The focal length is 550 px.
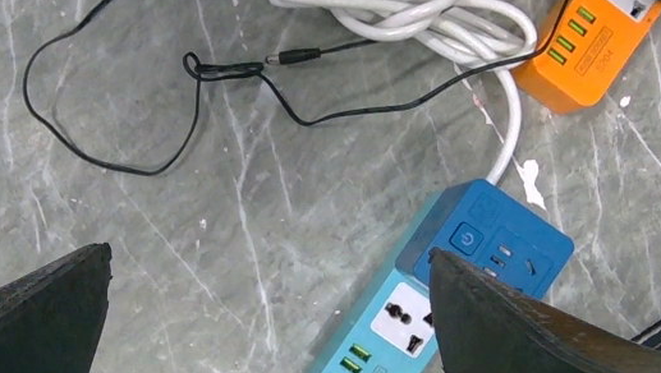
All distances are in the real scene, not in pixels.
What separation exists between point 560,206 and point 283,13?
0.722ft

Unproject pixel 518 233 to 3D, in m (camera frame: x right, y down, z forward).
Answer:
(0.090, 0.023, 0.272)

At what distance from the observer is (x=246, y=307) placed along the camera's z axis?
348 mm

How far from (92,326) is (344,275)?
0.233m

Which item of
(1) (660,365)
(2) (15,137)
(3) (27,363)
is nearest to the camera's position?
(1) (660,365)

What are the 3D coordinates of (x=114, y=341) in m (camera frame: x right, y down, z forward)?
(-0.137, 0.099, 0.339)

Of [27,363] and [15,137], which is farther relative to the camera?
[15,137]

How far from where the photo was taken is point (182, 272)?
1.133 feet

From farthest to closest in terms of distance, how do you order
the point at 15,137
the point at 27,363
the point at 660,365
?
the point at 15,137 > the point at 27,363 > the point at 660,365

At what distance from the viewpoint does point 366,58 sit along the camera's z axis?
0.362 m

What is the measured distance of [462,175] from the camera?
365 millimetres

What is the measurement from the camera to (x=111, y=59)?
34.6 centimetres

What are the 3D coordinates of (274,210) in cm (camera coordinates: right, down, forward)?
(-3.7, 1.5, 35.2)

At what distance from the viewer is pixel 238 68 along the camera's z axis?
0.343m

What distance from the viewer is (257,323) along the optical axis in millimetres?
349

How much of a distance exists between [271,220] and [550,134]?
0.191m

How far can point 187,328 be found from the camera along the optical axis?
0.344 m

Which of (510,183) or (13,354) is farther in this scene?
(510,183)

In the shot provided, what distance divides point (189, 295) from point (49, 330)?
243 mm

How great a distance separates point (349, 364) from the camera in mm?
324

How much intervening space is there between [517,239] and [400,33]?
127 mm

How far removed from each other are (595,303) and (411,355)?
13.5 cm

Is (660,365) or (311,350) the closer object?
(660,365)
